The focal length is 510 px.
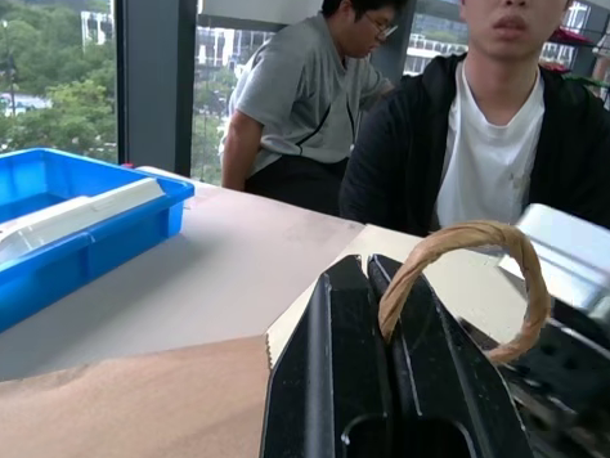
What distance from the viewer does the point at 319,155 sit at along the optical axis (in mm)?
1085

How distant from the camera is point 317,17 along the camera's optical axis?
1.11 metres

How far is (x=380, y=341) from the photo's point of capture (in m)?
0.07

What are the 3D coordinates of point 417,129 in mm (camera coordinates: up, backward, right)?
(168, -858, 189)

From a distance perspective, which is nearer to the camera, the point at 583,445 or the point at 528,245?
the point at 528,245

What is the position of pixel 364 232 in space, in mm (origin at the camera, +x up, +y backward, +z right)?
(-6, -796, 93)

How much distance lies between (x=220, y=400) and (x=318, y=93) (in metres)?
0.83

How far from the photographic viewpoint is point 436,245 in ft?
0.23

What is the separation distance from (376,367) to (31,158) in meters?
0.68

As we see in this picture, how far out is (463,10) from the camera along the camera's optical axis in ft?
2.73

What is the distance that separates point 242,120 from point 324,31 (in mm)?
265

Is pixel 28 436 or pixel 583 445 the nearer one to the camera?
pixel 583 445

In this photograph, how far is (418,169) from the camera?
2.826 ft

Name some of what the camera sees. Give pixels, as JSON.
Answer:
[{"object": "twine handle", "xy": [478, 286]}]

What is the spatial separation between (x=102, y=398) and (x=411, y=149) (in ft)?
2.15

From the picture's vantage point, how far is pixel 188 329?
0.42 meters

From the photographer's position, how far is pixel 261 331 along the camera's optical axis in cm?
43.6

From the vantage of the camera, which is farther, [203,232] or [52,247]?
[203,232]
